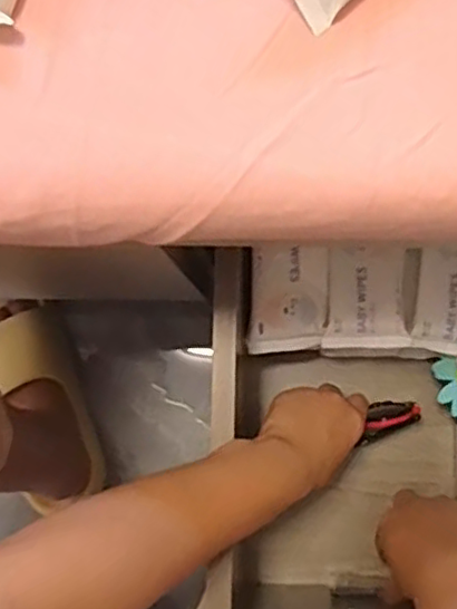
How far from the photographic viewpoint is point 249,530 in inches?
17.42

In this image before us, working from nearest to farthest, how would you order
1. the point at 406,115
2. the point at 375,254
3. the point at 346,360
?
the point at 406,115 → the point at 375,254 → the point at 346,360

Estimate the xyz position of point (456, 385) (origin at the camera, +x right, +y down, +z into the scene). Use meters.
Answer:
(0.188, 0.065, 0.565)

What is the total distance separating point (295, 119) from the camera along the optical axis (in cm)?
29.1

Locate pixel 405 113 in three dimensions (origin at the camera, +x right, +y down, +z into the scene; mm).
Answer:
(76, -82, 287)

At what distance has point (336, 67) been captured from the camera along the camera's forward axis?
0.963 ft

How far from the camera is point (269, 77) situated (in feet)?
0.969

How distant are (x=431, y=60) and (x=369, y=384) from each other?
1.237 ft

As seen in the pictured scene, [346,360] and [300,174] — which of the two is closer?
[300,174]

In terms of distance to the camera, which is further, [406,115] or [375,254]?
[375,254]

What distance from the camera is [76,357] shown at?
0.788 metres

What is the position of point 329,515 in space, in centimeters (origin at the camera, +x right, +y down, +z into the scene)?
(8.9, 18.2, 61.4)

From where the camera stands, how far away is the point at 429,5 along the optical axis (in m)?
0.293

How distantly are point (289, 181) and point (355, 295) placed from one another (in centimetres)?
26.3

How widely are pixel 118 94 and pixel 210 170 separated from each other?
0.053 meters

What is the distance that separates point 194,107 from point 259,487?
243mm

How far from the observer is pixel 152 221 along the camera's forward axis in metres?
0.309

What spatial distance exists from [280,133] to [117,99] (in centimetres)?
7.3

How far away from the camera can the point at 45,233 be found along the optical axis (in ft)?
1.049

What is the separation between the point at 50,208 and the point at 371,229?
0.141 m

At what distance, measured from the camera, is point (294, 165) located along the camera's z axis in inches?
11.45

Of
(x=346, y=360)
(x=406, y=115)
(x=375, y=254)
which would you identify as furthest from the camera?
(x=346, y=360)
